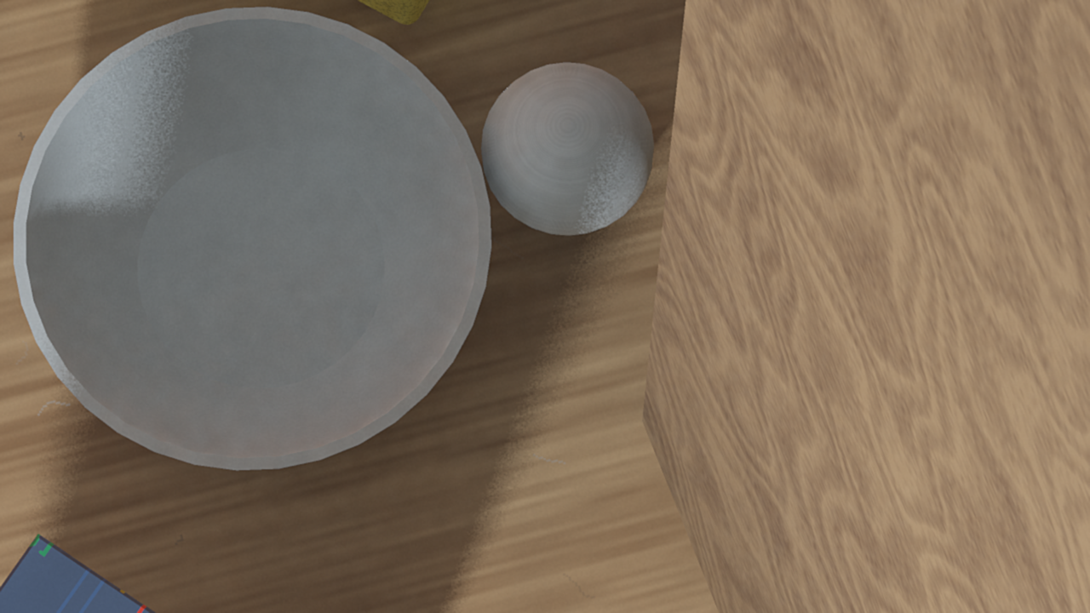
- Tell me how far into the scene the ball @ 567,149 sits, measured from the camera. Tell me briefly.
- The scene depth at the ball @ 567,149 is 102.3 cm.
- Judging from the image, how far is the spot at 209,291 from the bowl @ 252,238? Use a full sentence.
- The 3D distance between the spot at 209,291 and the bowl @ 252,238 comes to 1.7 cm.
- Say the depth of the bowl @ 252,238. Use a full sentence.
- Relative to the camera, the bowl @ 252,238 sits at a depth of 105.7 cm.
